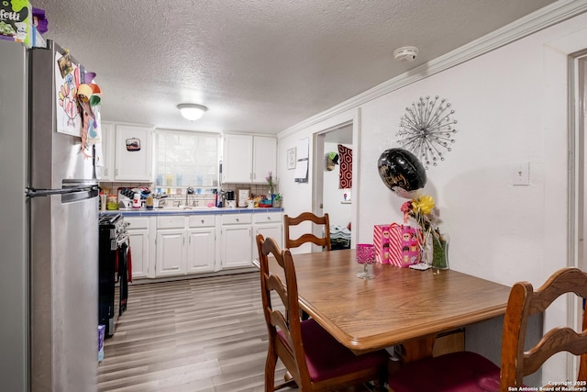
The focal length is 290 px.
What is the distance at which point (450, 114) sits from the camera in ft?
6.06

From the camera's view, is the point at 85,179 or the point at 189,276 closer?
the point at 85,179

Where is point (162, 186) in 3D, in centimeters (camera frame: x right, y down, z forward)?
(-196, -14, 430)

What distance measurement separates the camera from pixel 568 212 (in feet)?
4.29

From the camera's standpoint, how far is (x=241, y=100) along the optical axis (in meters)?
2.86

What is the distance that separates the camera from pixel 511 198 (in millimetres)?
1525

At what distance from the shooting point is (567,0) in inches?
50.2

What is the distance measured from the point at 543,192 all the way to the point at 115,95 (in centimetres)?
332

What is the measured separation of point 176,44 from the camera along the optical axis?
1758mm

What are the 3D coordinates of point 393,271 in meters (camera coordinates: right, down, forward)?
(0.60, 0.45, 1.73)

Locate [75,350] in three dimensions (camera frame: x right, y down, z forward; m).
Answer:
(-0.87, 0.62, 1.15)

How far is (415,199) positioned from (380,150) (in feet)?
2.35

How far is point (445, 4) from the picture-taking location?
1.34m

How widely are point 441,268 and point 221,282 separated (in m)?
2.90

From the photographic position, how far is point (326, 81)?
234 cm

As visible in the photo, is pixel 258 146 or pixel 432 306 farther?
pixel 258 146

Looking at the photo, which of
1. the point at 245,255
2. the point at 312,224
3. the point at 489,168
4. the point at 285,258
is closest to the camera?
the point at 285,258

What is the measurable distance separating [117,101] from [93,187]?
74.7 inches

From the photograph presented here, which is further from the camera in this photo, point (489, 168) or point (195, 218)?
point (195, 218)

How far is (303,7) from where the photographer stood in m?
1.38

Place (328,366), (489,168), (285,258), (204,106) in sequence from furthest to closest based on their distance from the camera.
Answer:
1. (204,106)
2. (489,168)
3. (328,366)
4. (285,258)

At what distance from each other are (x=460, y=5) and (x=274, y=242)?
55.2 inches

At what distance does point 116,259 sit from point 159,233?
1252 mm
